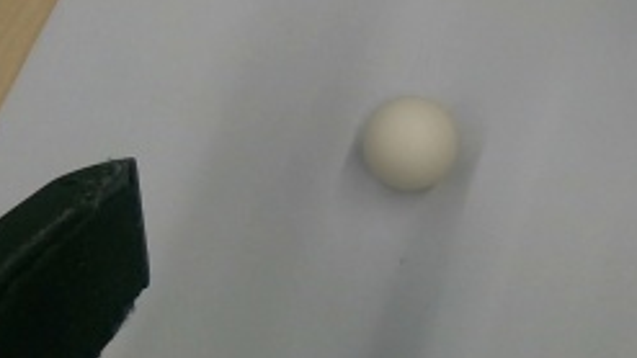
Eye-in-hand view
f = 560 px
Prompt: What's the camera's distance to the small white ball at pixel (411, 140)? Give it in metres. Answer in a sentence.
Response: The small white ball at pixel (411, 140) is at a depth of 0.228 m.

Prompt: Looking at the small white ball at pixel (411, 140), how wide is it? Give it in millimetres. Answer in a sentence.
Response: A grasp on the small white ball at pixel (411, 140) requires a jaw opening of about 40 mm.

